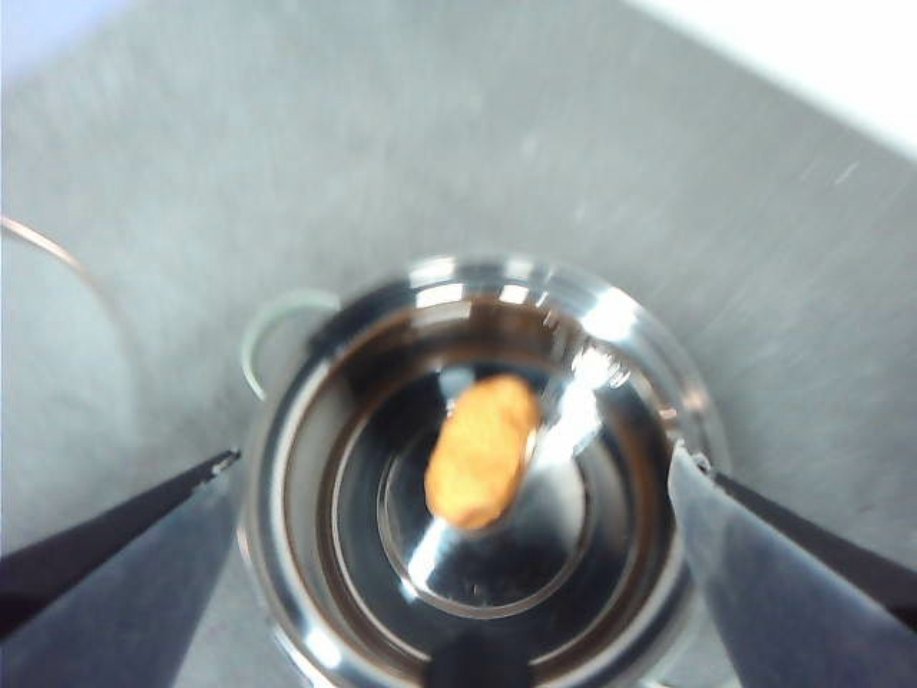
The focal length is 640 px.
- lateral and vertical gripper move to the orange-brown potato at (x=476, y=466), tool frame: 4 millimetres to the right and 117 millimetres down
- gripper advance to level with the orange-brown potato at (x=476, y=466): 186 millimetres
